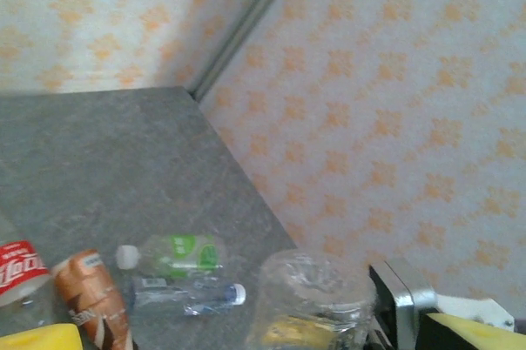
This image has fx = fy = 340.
To tow the green-labelled bottle near (177, 253) closer to the centre of the photo, which side of it should the rope be tied to, right or left?
right
If the robot's leftward approach in the camera view was meant to end in line with the green-labelled bottle near (177, 253), which error did it make, overshot or stopped short?
stopped short
